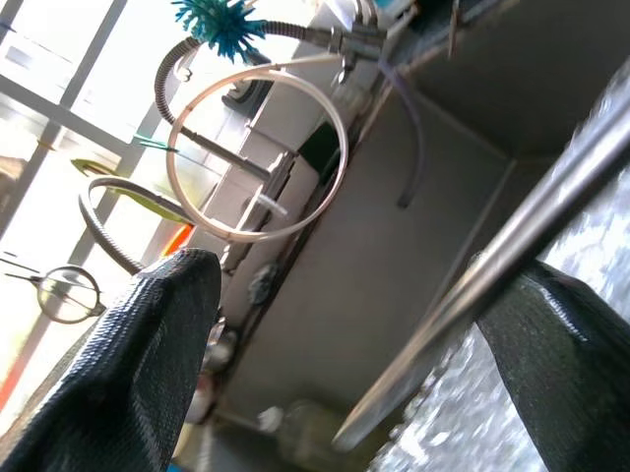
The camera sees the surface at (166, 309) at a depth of 6.7 centimeters.
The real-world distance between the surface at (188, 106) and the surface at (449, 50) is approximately 31.5 centimeters.
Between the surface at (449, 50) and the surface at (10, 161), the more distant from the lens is the surface at (10, 161).
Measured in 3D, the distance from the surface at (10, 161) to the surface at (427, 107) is 58.5 centimeters.
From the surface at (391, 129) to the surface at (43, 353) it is 60.2 centimeters.
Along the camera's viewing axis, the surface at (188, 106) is 49.5 centimeters out.
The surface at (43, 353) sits 57.3 centimeters from the camera.
